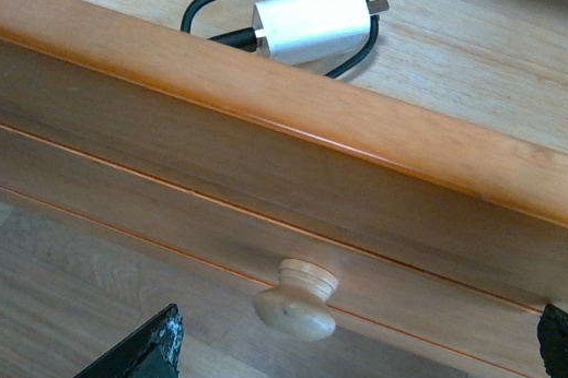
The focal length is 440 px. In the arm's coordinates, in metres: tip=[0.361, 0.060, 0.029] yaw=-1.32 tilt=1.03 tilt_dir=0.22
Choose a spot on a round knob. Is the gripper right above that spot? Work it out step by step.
Round knob: at (296, 300)
Spot straight below the gripper: (348, 323)
Offset right in the picture ~ -0.014 m
Offset up in the picture ~ 0.003 m
Picture right, in the arm's axes = (cos(yaw), sin(yaw)) = (cos(-1.32), sin(-1.32)) = (0.248, -0.969)
Picture up, in the arm's axes = (-sin(yaw), cos(yaw)) = (0.969, 0.248)
Move = offset right * picture right + offset up * picture up = -0.014 * (0.248, -0.969) + 0.003 * (0.969, 0.248) = (-0.001, 0.014) m
New position = tip + move = (0.361, 0.060) + (-0.001, 0.014) = (0.360, 0.074) m
Length of the move = sqrt((-0.001)**2 + 0.014**2) = 0.014 m
Lined up (within 0.02 m)? 0.014 < 0.02, so yes
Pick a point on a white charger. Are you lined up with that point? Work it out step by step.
White charger: at (309, 22)
Spot straight below the gripper: (348, 323)
Offset right in the picture ~ -0.012 m
Offset up in the picture ~ 0.123 m
Picture right, in the arm's axes = (cos(yaw), sin(yaw)) = (cos(-1.32), sin(-1.32)) = (0.248, -0.969)
Picture up, in the arm's axes = (-sin(yaw), cos(yaw)) = (0.969, 0.248)
Move = offset right * picture right + offset up * picture up = -0.012 * (0.248, -0.969) + 0.123 * (0.969, 0.248) = (0.116, 0.042) m
New position = tip + move = (0.361, 0.060) + (0.116, 0.042) = (0.477, 0.102) m
Length of the move = sqrt(0.116**2 + 0.042**2) = 0.123 m
Lined up (within 0.02 m)? 0.123 >= 0.02, so no
